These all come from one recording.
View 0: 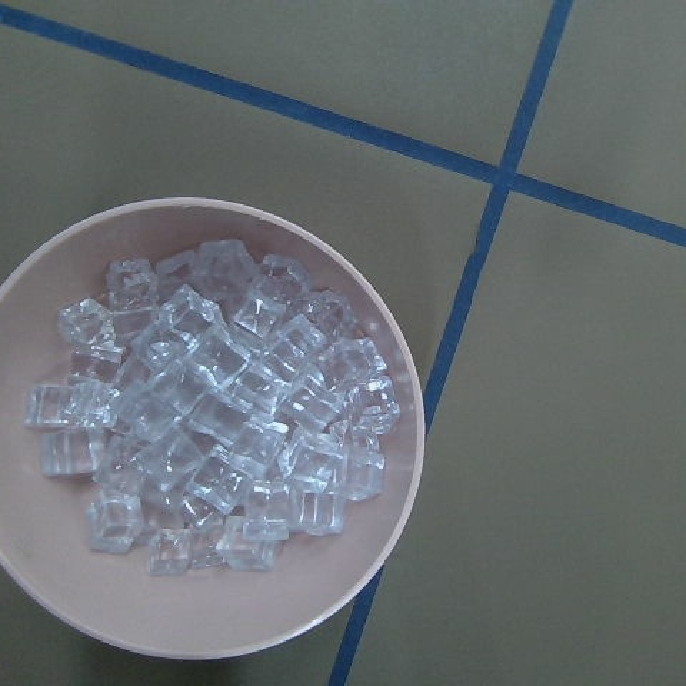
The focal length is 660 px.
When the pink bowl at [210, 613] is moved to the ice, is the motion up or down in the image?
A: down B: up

B

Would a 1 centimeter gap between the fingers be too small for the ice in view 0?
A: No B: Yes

B

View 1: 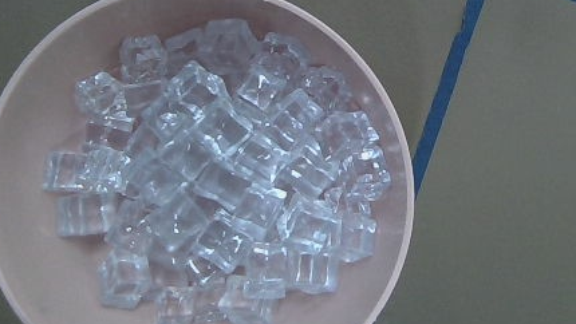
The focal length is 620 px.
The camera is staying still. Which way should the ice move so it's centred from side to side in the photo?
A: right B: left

A

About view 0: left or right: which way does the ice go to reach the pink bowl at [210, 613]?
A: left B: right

B

